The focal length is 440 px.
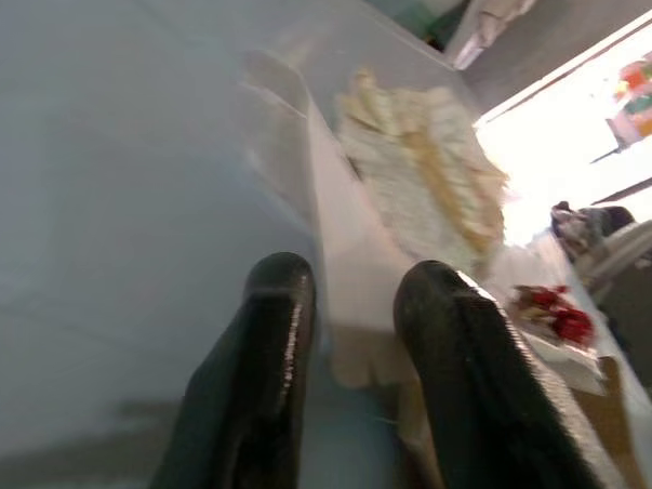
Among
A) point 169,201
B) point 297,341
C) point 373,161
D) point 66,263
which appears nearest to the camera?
point 297,341

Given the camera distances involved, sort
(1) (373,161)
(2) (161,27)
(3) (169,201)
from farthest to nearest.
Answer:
(1) (373,161)
(2) (161,27)
(3) (169,201)

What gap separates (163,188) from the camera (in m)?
0.121

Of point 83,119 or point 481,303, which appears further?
point 83,119

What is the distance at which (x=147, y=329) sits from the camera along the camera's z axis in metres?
0.099

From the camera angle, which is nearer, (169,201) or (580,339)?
(169,201)

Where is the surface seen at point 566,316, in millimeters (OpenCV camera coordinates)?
(151, 45, 275)

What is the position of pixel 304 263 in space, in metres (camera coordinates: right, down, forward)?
(-0.005, 0.004, 0.102)

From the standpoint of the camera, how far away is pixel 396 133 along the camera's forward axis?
9.42 inches

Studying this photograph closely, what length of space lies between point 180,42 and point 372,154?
0.108 meters

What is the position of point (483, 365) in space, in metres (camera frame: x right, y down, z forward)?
(0.023, 0.017, 0.064)

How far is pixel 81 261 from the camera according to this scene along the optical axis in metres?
0.095

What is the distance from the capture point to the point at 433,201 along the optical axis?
0.231 metres

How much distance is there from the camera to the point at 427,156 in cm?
23.7

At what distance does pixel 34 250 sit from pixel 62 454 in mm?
40

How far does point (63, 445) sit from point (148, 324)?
0.029 meters

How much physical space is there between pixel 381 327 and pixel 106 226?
0.069 m

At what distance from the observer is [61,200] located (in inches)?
3.86

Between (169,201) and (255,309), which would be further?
(169,201)

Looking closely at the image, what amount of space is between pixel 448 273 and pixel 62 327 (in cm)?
7.8

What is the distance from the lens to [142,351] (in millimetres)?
96

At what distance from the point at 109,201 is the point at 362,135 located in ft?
0.508

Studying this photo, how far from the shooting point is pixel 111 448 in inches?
3.25
